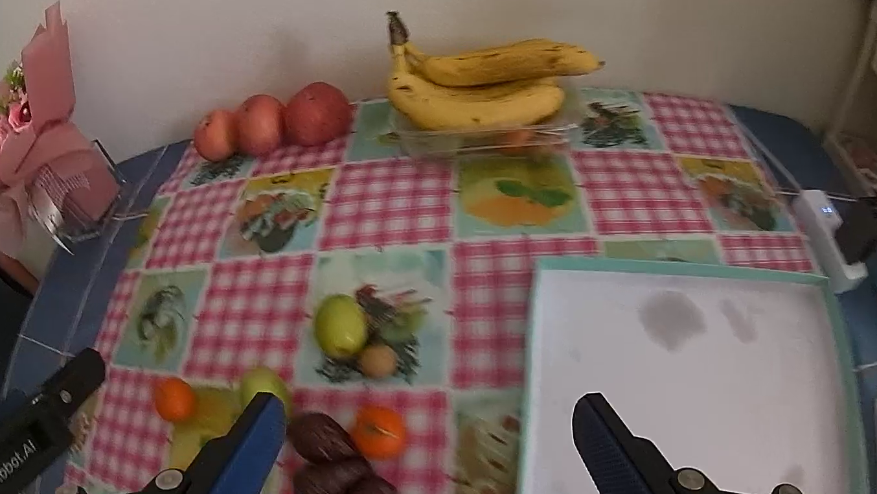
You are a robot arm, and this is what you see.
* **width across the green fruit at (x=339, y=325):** 4 cm.
